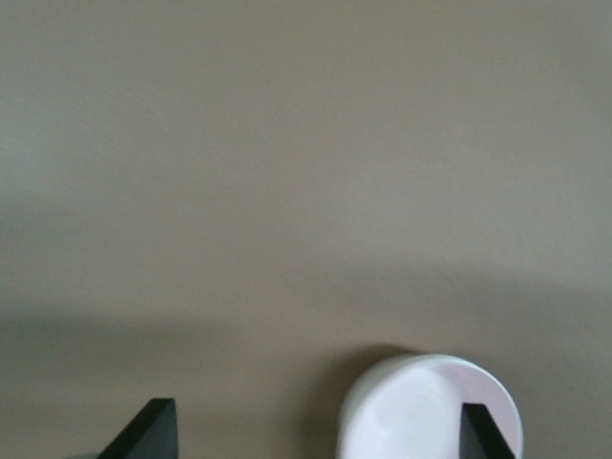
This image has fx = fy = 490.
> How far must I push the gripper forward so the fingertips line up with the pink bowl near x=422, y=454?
15.1 centimeters
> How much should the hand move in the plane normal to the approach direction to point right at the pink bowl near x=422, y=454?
right by 5.9 centimeters; down by 8.9 centimeters
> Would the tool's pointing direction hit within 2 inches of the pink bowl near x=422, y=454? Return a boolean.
false
